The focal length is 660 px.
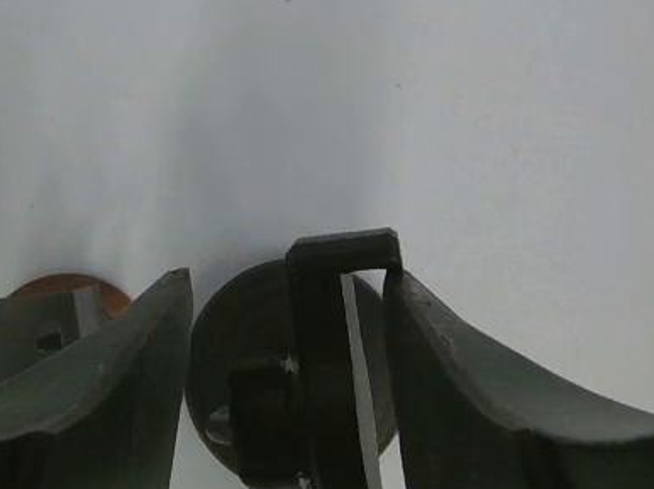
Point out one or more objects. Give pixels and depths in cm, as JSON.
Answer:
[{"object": "cradle", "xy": [317, 371], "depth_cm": 15.8}]

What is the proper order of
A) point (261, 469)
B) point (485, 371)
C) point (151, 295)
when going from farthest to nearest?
point (261, 469), point (151, 295), point (485, 371)

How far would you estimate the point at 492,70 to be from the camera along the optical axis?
1.168 ft

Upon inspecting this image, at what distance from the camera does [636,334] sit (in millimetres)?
347

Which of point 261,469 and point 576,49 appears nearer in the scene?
point 261,469

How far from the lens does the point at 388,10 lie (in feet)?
1.175

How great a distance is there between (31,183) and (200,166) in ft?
0.306

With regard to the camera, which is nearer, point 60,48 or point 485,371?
point 485,371

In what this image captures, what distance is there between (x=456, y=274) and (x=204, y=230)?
134mm

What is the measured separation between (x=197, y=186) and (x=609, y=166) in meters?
0.218

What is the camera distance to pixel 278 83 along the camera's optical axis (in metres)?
0.355

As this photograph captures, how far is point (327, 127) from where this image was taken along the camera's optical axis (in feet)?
1.159

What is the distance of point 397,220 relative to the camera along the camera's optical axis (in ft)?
1.149

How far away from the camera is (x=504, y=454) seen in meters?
0.064

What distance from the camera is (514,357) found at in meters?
0.096

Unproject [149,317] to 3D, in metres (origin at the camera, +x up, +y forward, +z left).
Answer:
(-0.012, 0.112, 0.030)

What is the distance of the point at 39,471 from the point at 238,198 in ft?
0.959

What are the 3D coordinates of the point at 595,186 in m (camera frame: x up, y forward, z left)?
(0.031, 0.352, -0.141)
